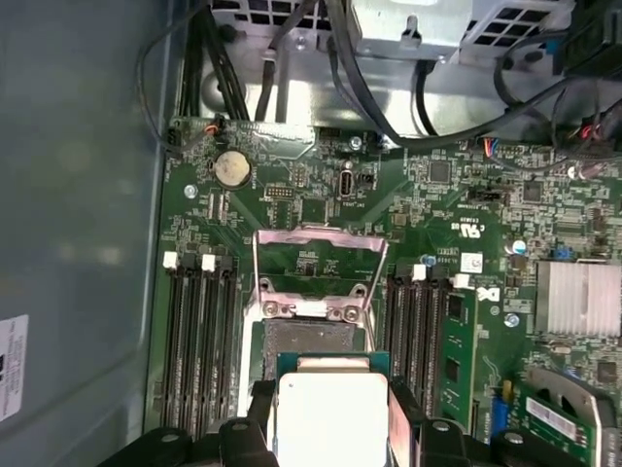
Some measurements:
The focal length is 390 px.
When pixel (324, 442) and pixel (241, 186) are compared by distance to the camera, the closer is pixel (324, 442).
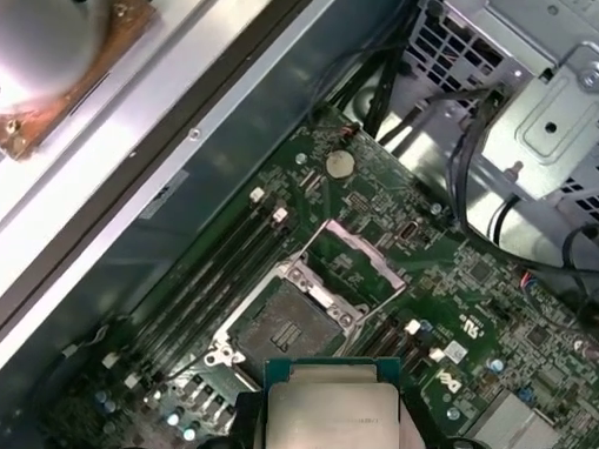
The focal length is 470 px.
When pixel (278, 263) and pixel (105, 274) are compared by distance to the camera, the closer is pixel (105, 274).
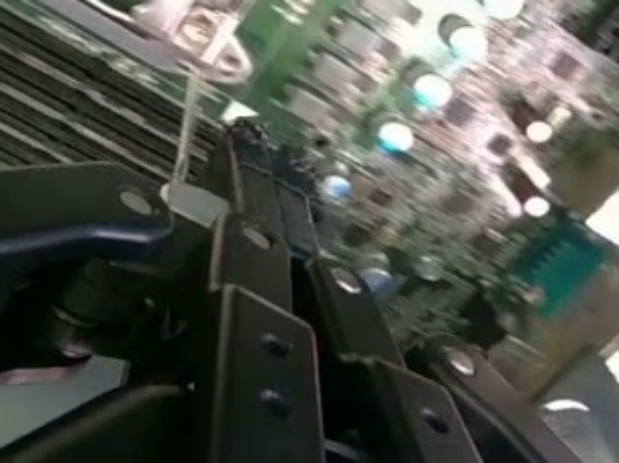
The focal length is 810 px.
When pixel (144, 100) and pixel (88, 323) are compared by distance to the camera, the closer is pixel (88, 323).
